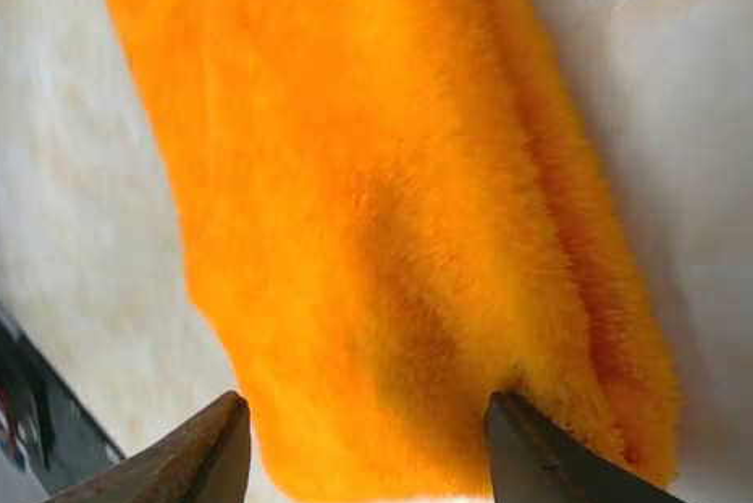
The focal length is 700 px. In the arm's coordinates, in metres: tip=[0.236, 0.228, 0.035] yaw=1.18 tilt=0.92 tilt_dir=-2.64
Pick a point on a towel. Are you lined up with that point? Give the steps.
Towel: at (412, 270)
Going straight down, the gripper lands at: (411, 388)
Gap right in the image: about 0.002 m
Gap up in the image: about 0.028 m
Image right, in the arm's axes = (cos(yaw), sin(yaw)) = (cos(1.18), sin(1.18)) = (0.381, 0.925)
Image up, in the arm's axes = (-sin(yaw), cos(yaw)) = (-0.925, 0.381)
Move = gap right * image right + gap up * image up = 0.002 * (0.381, 0.925) + 0.028 * (-0.925, 0.381) = (-0.025, 0.013) m
Goal = tip + move = (0.236, 0.228) + (-0.025, 0.013) = (0.211, 0.241) m
Length of the move = sqrt((-0.025)^2 + 0.013^2) = 0.028 m
Lined up (within 0.02 m)? 0.028 >= 0.02, so no
